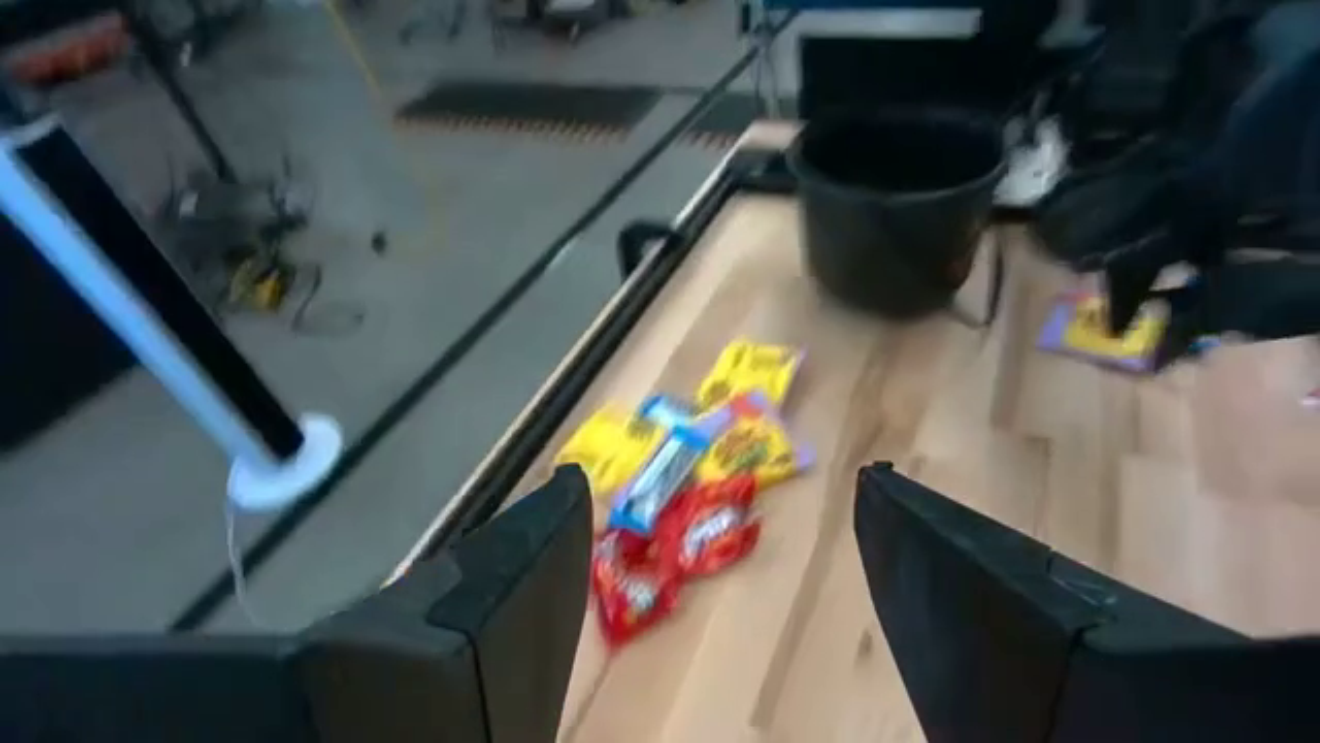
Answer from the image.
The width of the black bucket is 142 millimetres.
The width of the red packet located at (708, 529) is 68 millimetres.
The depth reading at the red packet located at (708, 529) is 450 millimetres.
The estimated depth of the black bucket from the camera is 621 millimetres.
